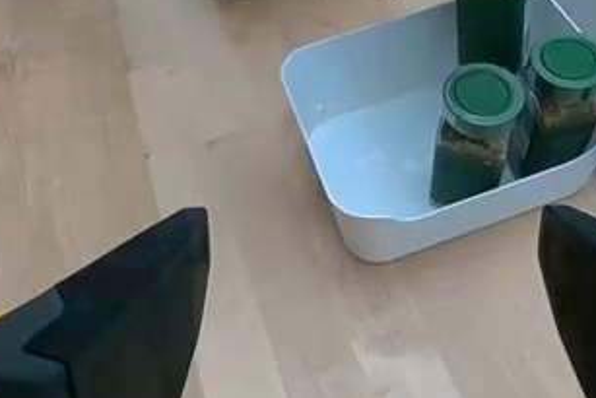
The 3D distance between the green-lidded jar located at 482,92 and the white tray located at 362,78 comes to 13 cm.
In this photo, of the green-lidded jar located at 482,92 and the white tray located at 362,78, the more distant one is the white tray.
The real width of the green-lidded jar located at 482,92 is roughly 4 cm.
